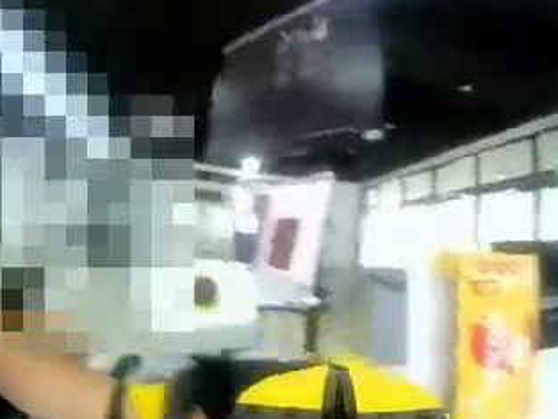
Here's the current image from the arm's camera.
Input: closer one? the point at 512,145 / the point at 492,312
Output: point at 492,312
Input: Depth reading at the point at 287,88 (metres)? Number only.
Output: 0.795
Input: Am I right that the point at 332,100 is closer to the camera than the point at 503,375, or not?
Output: No
